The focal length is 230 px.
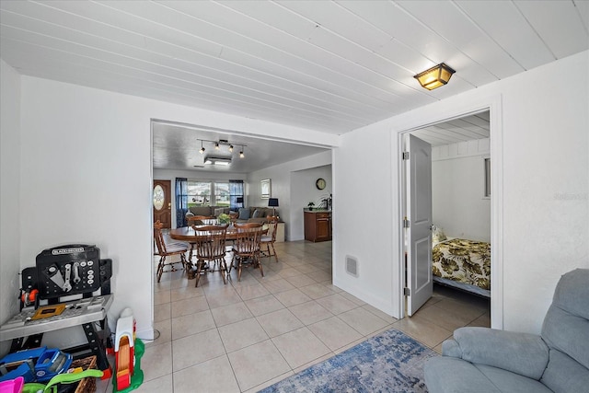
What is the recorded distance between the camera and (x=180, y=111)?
2.24 meters

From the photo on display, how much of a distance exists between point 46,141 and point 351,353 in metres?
3.02

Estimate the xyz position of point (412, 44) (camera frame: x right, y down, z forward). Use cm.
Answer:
(70, -89, 133)

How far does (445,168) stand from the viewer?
4340mm

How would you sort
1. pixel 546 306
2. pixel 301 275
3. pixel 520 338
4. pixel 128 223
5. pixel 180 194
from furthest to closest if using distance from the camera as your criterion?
pixel 180 194 > pixel 301 275 > pixel 128 223 > pixel 546 306 > pixel 520 338

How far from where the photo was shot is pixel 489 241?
3.71 meters

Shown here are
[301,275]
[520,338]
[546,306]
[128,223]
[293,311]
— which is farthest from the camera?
[301,275]

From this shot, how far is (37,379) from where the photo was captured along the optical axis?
4.37ft

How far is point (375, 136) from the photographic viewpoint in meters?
2.77

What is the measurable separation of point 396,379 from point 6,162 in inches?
124

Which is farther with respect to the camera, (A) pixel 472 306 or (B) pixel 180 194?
(B) pixel 180 194

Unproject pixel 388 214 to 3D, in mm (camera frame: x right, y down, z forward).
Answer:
(1083, 211, 2586)

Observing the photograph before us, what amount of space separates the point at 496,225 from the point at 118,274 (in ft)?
10.5

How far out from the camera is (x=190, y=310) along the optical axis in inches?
106

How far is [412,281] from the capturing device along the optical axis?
8.39ft

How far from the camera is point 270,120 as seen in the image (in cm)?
269

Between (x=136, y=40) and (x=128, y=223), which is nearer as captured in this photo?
(x=136, y=40)

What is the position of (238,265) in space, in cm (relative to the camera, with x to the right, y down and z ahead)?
(-96, 118, 386)

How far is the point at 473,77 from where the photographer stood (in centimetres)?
171

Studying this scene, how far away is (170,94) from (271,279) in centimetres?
293

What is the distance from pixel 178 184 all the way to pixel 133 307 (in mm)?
7371

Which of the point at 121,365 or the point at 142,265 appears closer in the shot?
the point at 121,365

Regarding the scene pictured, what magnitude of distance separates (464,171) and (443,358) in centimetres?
379
